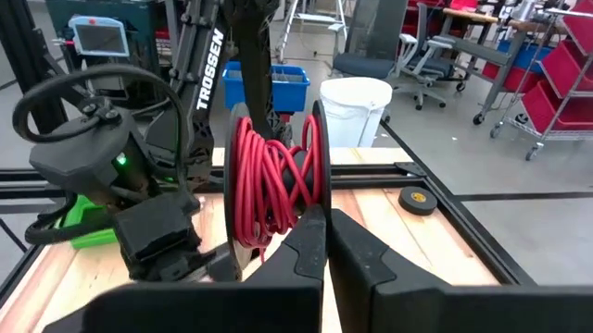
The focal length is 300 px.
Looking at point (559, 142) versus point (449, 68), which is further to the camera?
point (449, 68)

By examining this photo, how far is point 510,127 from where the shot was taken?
312.5cm

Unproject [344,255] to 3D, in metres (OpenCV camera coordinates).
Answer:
(0.012, 0.023, 0.078)

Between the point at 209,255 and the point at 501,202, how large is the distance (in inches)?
89.64

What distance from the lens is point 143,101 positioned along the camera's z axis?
246.0 centimetres

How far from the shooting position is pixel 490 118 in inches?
128.23

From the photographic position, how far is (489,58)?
3055 mm

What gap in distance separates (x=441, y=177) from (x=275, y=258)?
239.3cm

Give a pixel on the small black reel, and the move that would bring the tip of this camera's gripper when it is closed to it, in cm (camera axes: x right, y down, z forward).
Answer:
[274,185], offset (-2.0, -1.2, 0.8)

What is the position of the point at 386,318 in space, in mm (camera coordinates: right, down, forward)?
(16, 28, 54)

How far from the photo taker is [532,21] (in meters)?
2.694

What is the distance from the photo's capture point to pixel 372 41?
2.806m

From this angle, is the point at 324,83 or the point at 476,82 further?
the point at 476,82

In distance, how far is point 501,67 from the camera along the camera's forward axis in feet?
9.640

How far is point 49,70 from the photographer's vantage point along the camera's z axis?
0.442m

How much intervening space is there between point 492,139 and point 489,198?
3.695 feet

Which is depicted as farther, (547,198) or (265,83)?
(547,198)

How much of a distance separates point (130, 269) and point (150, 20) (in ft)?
7.497
